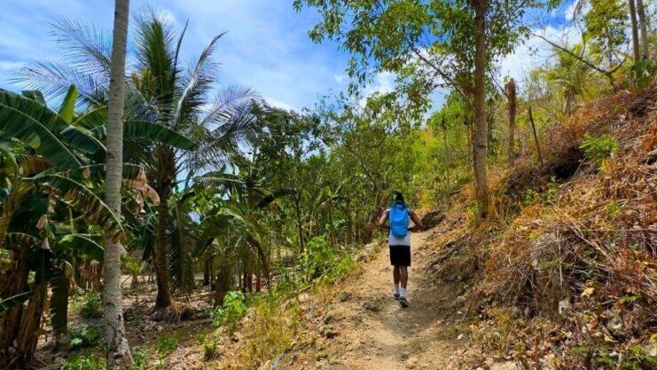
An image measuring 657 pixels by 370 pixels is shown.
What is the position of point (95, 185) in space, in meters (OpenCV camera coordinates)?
(-5.18, 0.05, 8.75)

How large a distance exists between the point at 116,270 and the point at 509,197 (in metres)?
7.47

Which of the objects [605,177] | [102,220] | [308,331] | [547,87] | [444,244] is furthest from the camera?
[547,87]

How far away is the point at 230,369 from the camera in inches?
195

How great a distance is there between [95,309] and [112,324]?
10.6 m

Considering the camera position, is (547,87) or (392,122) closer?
(392,122)

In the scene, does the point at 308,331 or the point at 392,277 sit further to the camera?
the point at 392,277

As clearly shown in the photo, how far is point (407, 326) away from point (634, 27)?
12.5 meters

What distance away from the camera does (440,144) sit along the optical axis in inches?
809

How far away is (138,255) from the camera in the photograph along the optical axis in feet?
87.5

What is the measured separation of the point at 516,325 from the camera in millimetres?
3555

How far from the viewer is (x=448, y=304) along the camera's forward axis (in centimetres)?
513

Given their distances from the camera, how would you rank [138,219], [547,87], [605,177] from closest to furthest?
[605,177] → [138,219] → [547,87]

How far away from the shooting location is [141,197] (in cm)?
705

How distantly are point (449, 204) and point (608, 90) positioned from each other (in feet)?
19.4

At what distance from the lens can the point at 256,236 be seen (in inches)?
542

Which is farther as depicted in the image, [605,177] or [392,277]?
[392,277]

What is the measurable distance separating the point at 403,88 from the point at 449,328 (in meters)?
5.00

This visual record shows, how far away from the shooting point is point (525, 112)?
12.5 meters

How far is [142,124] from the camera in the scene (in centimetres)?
848

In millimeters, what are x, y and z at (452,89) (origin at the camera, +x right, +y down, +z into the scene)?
(2815, -2126, 7744)

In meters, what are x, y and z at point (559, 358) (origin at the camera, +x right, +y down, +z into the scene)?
(2.04, 1.53, 2.81)

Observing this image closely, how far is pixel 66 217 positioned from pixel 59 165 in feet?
11.1
